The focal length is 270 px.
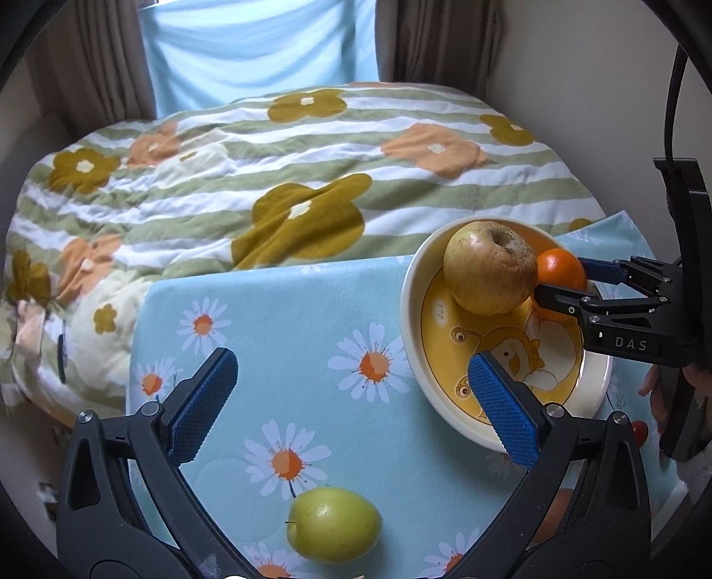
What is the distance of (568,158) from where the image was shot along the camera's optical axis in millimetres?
739

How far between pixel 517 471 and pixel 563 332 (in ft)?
0.42

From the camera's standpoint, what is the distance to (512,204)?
1.812ft

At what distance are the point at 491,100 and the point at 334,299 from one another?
140.1 cm

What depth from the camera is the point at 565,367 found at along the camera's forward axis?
17.3cm

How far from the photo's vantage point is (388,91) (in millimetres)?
853

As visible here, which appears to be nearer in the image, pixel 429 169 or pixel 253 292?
pixel 253 292

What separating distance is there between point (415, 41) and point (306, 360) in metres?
1.37

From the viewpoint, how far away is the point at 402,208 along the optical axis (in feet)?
1.74

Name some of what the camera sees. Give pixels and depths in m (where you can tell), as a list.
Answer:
- wrinkled brownish apple [490, 267]: 0.160 m
- striped flower quilt [267, 178]: 0.603 m
- daisy-printed cloth [289, 303]: 0.219 m
- green apple [334, 524]

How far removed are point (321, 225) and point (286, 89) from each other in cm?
105.7

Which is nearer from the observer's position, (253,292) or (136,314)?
(253,292)

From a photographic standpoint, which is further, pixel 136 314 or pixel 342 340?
pixel 136 314

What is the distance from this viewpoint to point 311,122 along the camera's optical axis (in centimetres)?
73.1

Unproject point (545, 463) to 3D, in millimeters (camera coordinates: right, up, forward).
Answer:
(47, -48, 42)

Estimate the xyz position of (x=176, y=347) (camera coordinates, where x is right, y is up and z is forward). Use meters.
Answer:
(-0.152, -0.064, 0.192)

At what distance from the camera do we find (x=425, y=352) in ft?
0.61

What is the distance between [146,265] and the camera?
47.6cm
